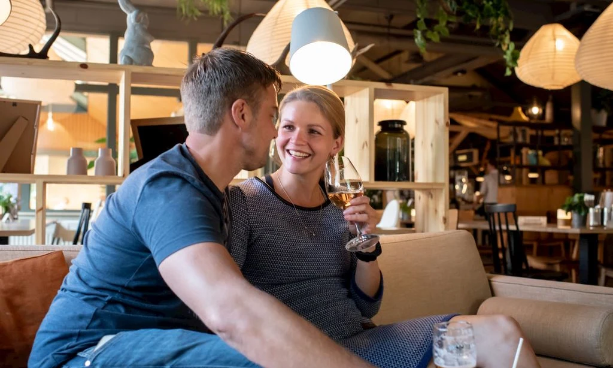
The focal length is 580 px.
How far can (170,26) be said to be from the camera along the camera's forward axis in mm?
8070

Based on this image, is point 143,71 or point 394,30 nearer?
point 143,71

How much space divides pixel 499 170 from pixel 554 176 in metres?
1.29

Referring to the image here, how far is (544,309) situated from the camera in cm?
217

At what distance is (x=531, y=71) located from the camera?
16.7 ft

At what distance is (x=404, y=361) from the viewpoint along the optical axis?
68.0 inches

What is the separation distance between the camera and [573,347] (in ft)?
6.71

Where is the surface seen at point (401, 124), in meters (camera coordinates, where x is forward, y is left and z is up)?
(3.17, -0.52, 0.32)

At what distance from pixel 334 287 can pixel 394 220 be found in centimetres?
466

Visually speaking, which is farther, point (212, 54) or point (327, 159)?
point (327, 159)

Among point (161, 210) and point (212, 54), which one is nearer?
point (161, 210)

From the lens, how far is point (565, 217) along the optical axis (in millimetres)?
5461

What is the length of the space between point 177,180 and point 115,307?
317 mm

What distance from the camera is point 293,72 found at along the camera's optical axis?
96.3 inches

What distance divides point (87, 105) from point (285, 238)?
292 inches

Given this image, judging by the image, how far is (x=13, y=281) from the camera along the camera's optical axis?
1.83m

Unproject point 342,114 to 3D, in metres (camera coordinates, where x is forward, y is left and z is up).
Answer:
(2.08, -0.13, 0.25)

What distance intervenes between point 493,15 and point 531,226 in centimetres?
204

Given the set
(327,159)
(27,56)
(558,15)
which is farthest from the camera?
(558,15)

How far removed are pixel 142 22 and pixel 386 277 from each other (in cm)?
177

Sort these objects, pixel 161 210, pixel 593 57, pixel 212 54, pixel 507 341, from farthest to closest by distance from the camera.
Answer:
pixel 593 57 > pixel 507 341 > pixel 212 54 > pixel 161 210

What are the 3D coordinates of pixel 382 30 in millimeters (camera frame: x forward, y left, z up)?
(8594, -1131, 2267)

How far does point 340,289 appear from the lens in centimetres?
192
